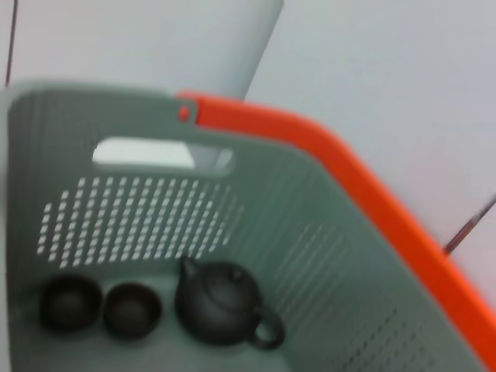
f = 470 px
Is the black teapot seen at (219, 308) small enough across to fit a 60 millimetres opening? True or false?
false
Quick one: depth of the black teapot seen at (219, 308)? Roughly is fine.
The depth is 40 centimetres.
